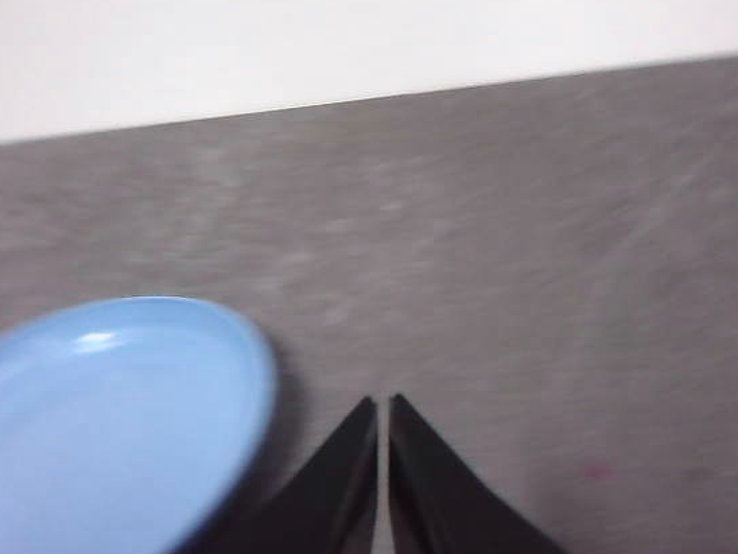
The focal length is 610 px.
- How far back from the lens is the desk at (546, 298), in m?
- About 0.339 m.
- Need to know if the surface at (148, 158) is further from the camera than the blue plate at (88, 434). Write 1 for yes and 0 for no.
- 1
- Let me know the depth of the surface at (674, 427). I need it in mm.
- The camera is 253 mm from the surface at (674, 427).
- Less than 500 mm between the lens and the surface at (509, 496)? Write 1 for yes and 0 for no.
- 1
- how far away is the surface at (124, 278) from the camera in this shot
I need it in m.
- The depth is 0.434 m.
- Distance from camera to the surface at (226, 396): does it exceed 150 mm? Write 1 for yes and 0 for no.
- 1
